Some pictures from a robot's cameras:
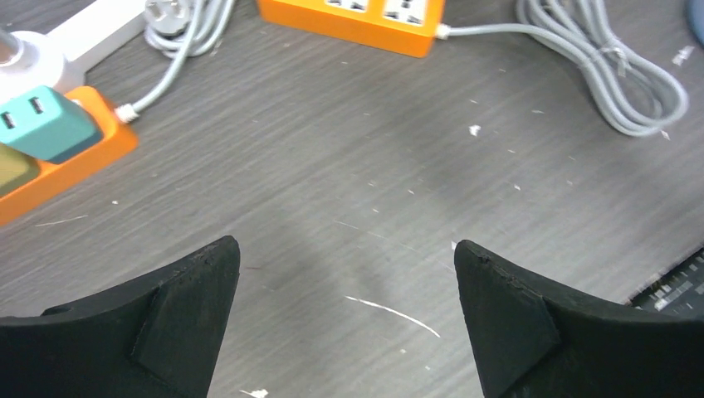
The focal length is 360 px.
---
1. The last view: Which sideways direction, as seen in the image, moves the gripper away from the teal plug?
Right.
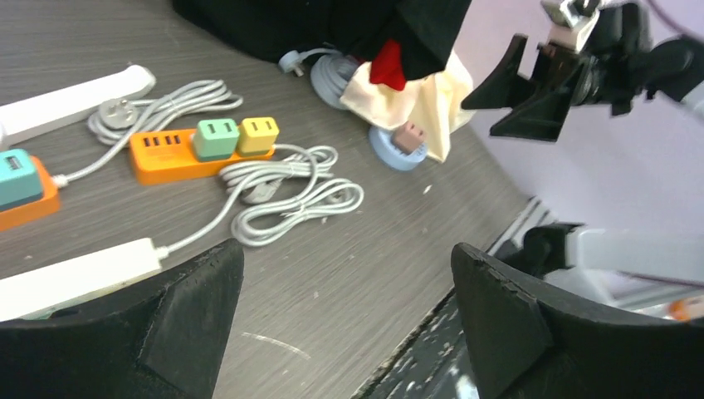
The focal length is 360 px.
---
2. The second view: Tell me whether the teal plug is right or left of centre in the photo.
Left.
